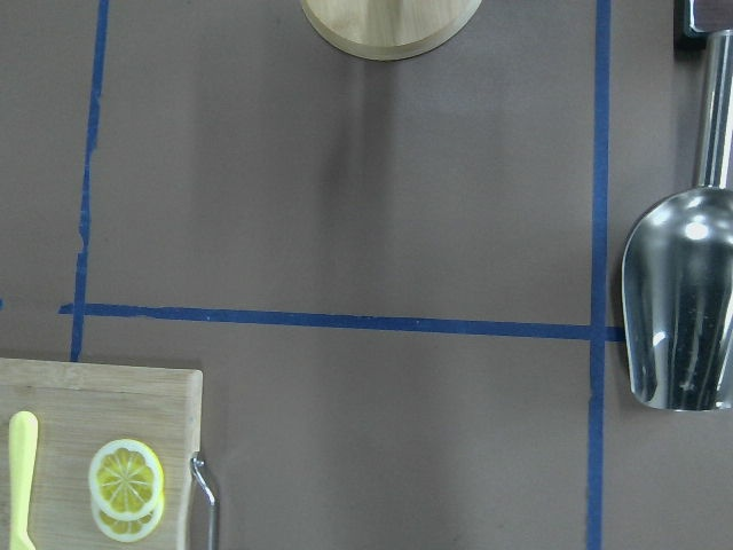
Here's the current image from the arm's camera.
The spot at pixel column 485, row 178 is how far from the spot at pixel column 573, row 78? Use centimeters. Approximately 9.6 cm.
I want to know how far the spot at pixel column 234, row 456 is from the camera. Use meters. Approximately 0.405 m.
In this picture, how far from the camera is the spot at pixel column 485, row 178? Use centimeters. Approximately 39.0 cm.
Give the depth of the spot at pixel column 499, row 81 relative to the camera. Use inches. Approximately 15.5 in.
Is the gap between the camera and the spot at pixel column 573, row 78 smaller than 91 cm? Yes.
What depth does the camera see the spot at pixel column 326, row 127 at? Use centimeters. Approximately 41.1 cm.
